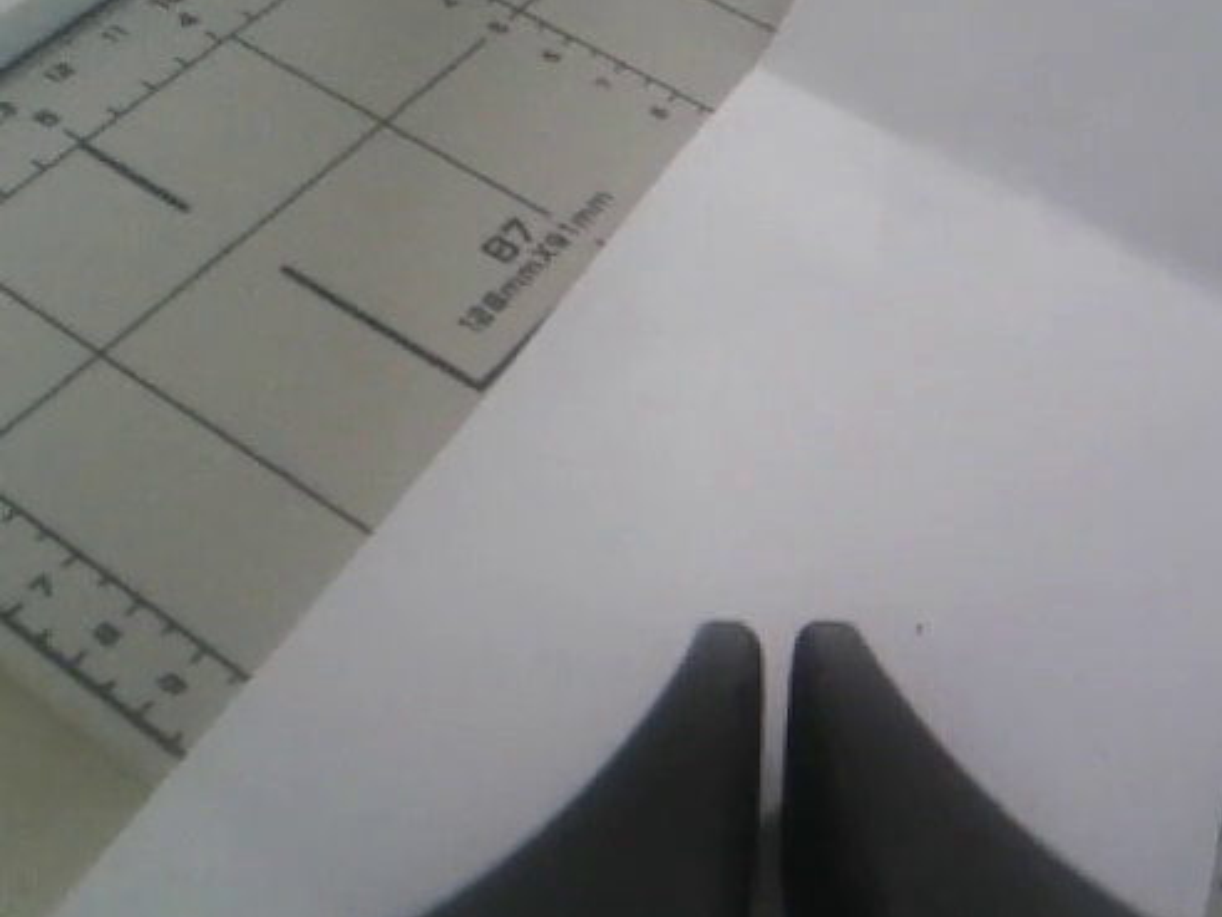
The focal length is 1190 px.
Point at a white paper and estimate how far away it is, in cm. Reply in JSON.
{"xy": [907, 378], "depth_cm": 15.5}
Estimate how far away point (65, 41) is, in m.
0.179
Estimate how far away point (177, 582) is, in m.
0.136
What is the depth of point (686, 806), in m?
0.080
